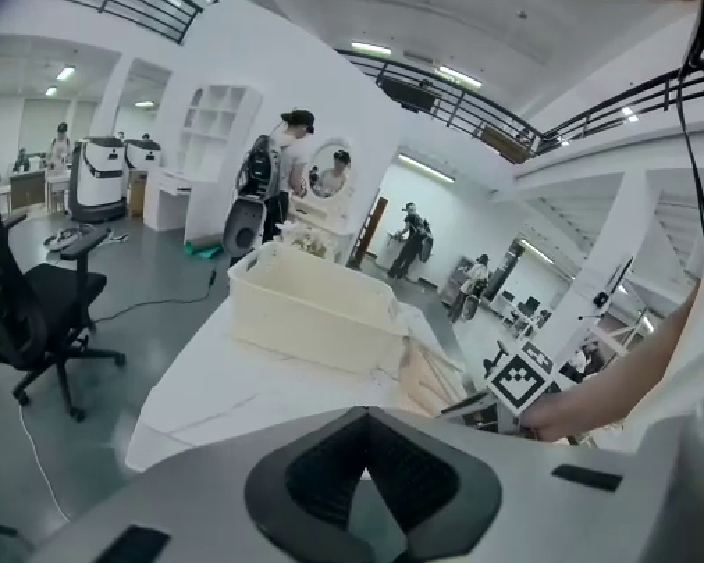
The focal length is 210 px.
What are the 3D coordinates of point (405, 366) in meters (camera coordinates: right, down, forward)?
(0.146, 0.231, 0.532)

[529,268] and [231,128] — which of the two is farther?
[529,268]

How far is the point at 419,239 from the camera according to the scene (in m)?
3.79

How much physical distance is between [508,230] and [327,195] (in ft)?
13.28

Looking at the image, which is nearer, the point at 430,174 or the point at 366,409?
the point at 366,409

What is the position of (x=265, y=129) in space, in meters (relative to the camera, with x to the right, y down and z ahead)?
(-1.007, -1.774, 2.117)

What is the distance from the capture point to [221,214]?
2.38 metres

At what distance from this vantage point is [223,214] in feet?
7.86

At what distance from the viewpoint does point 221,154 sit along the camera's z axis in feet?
6.96

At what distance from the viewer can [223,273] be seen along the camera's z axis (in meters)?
2.02

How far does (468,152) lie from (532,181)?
1.18 metres

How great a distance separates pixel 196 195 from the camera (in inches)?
77.30

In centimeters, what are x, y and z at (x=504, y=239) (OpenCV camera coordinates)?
(331.5, -99.1, 398.4)

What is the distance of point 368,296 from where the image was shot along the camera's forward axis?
62.3cm

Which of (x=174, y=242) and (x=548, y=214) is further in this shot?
(x=548, y=214)

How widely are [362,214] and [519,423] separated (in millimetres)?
2179

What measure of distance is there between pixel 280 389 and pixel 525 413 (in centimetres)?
38.5

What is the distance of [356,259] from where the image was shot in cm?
383.0

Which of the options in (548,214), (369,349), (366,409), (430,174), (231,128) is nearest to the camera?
(366,409)

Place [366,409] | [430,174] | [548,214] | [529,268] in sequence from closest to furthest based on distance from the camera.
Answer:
[366,409], [548,214], [430,174], [529,268]

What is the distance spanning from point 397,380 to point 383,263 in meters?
4.02

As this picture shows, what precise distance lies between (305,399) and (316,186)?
220.8 cm

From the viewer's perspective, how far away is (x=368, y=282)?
61.0cm
